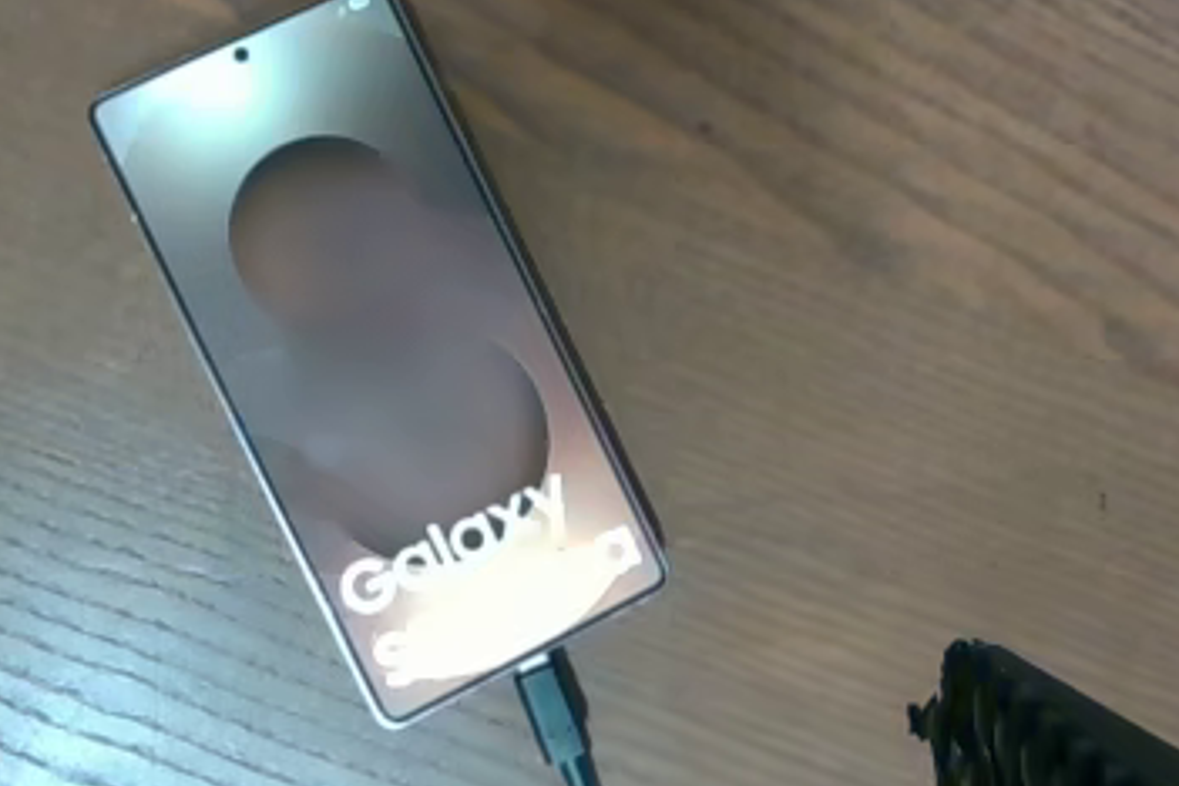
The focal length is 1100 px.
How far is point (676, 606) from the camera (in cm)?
27.5
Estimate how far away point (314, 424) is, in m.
0.257
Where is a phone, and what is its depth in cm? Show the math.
Pixel: (455, 498)
Edges: (234, 40), (531, 654)
Size in the image = √((531 - 234)² + (654 - 40)²) = 682 px
Actual size ≈ 16.1 cm
Depth = focal length × actual size / size in the image = 1100 × 16.1 / 682 = 26.0 cm
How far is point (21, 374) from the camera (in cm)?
25.6
